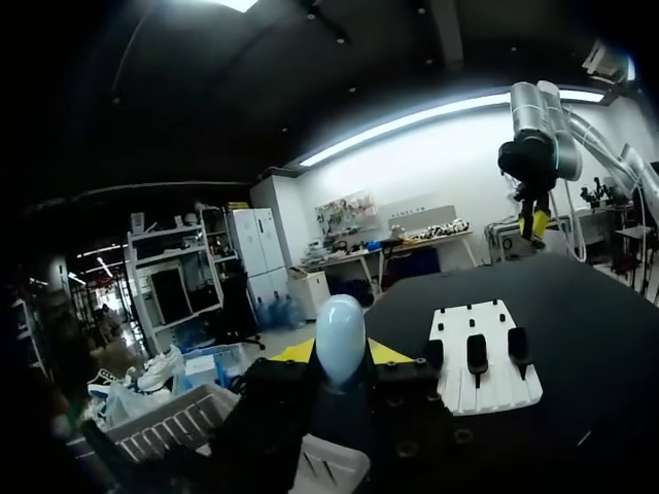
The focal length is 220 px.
The depth of the surface at column 442, row 326 exceeds that of the case located at column 340, row 341 by 270 millimetres.
The scene depth at the surface at column 493, row 327 is 294 millimetres.
Judging by eye, the surface at column 409, row 154 is 3019 millimetres from the camera.
The distance from the case located at column 340, row 341 to the surface at column 302, row 94 is 3574 millimetres.
The camera is separated from the surface at column 302, row 94 by 2537 millimetres.
